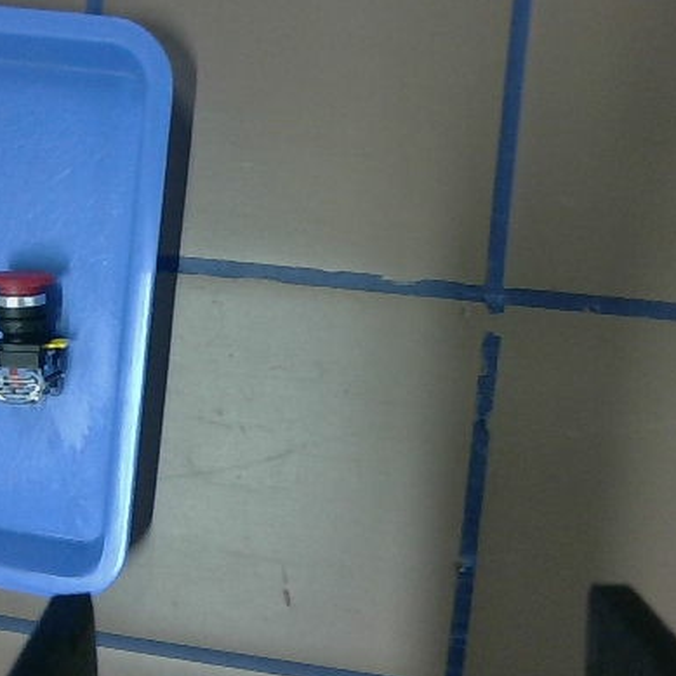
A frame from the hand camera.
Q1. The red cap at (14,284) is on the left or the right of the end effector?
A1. left

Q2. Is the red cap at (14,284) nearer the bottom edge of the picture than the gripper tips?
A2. no

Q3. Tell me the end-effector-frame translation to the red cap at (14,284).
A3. left: 6.3 in / up: 1.7 in / forward: 11.9 in

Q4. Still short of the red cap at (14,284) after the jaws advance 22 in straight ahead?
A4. no

